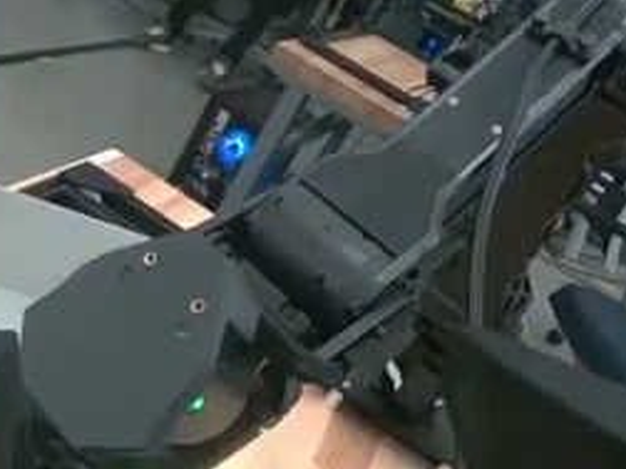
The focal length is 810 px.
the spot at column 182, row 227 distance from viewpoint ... 0.85 meters
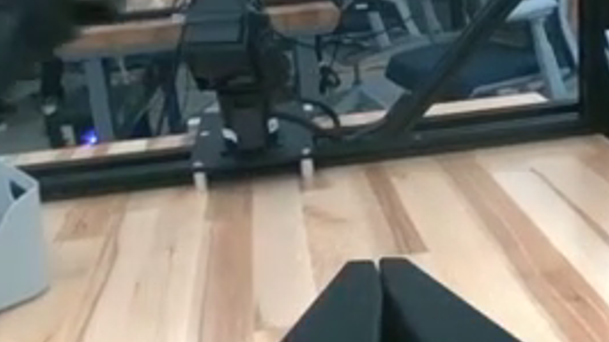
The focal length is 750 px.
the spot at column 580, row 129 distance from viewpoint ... 0.77 meters
